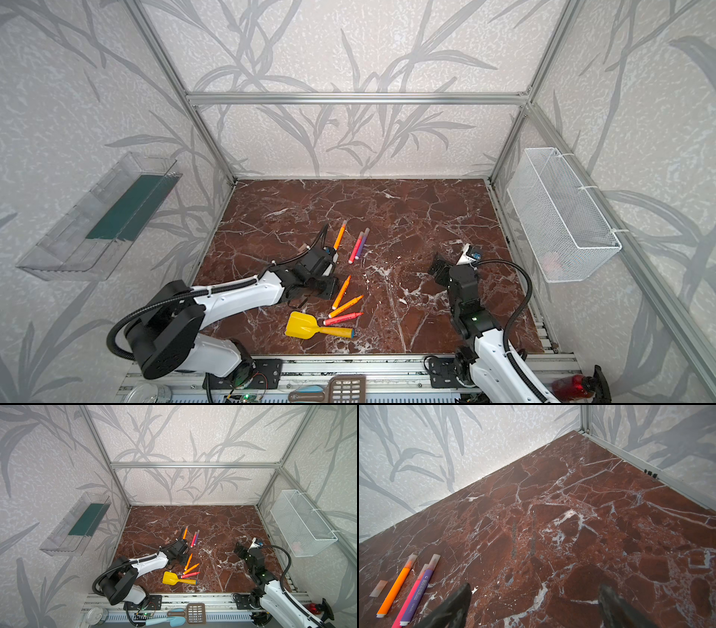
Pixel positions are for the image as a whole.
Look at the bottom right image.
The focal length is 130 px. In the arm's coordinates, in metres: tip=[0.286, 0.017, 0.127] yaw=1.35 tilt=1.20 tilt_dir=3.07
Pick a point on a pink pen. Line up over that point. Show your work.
Pink pen: at (409, 600)
Going straight down, the gripper lands at: (561, 608)
Error right in the picture ~ -0.314 m
Error up in the picture ~ 0.025 m
Picture right, in the arm's axes = (cos(yaw), sin(yaw)) = (cos(1.35), sin(1.35)) = (0.219, 0.976)
Picture up, in the arm's axes = (-sin(yaw), cos(yaw)) = (-0.976, 0.219)
Move = error right * picture right + error up * picture up = -0.314 * (0.219, 0.976) + 0.025 * (-0.976, 0.219) = (-0.093, -0.301) m
New position = tip + move = (0.286, 0.017) + (-0.093, -0.301) = (0.193, -0.284) m
Length of the move = sqrt((-0.093)**2 + (-0.301)**2) = 0.315 m
Already lined up (within 0.02 m)? 0.315 >= 0.02, so no
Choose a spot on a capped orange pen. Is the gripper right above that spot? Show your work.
Capped orange pen: at (395, 590)
Going straight down, the gripper lands at: (561, 608)
Error right in the picture ~ -0.390 m
Error up in the picture ~ 0.048 m
Picture right, in the arm's axes = (cos(yaw), sin(yaw)) = (cos(1.35), sin(1.35)) = (0.219, 0.976)
Picture up, in the arm's axes = (-sin(yaw), cos(yaw)) = (-0.976, 0.219)
Move = error right * picture right + error up * picture up = -0.390 * (0.219, 0.976) + 0.048 * (-0.976, 0.219) = (-0.132, -0.370) m
New position = tip + move = (0.286, 0.017) + (-0.132, -0.370) = (0.154, -0.353) m
Length of the move = sqrt((-0.132)**2 + (-0.370)**2) = 0.393 m
Lined up (within 0.02 m)? 0.393 >= 0.02, so no
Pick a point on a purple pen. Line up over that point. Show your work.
Purple pen: at (421, 588)
Going straight down, the gripper lands at: (561, 608)
Error right in the picture ~ -0.299 m
Error up in the picture ~ 0.046 m
Picture right, in the arm's axes = (cos(yaw), sin(yaw)) = (cos(1.35), sin(1.35)) = (0.219, 0.976)
Picture up, in the arm's axes = (-sin(yaw), cos(yaw)) = (-0.976, 0.219)
Move = error right * picture right + error up * picture up = -0.299 * (0.219, 0.976) + 0.046 * (-0.976, 0.219) = (-0.110, -0.282) m
New position = tip + move = (0.286, 0.017) + (-0.110, -0.282) = (0.176, -0.265) m
Length of the move = sqrt((-0.110)**2 + (-0.282)**2) = 0.303 m
Already lined up (within 0.02 m)? 0.303 >= 0.02, so no
